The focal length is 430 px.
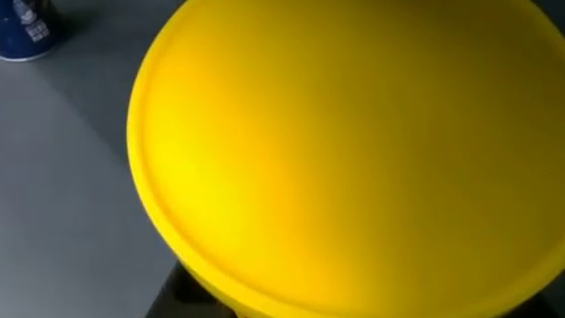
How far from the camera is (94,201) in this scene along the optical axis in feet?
1.038

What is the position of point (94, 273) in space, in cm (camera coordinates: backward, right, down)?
(-28.3, -12.2, 7.5)

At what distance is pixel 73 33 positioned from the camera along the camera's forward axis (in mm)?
432

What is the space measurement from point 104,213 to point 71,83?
0.142m

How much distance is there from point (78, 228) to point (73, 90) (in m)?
0.140

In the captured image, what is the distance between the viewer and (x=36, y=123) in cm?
36.4

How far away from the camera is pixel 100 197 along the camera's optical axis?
1.045 feet

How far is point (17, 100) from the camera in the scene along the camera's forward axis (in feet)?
1.250

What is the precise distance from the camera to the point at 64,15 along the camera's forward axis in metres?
0.449

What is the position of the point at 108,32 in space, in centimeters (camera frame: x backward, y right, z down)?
(-43.0, -16.4, -11.9)

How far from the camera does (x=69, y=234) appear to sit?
30.1 cm

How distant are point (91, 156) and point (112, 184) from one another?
0.034 meters

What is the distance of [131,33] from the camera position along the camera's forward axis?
42.7 centimetres

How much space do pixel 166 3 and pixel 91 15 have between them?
7.3cm

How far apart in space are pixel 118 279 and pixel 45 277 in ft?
0.156

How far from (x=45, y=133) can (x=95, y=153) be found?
0.050 meters

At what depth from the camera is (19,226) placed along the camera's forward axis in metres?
0.307

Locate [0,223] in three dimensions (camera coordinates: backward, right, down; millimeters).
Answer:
(-309, -197, 46)
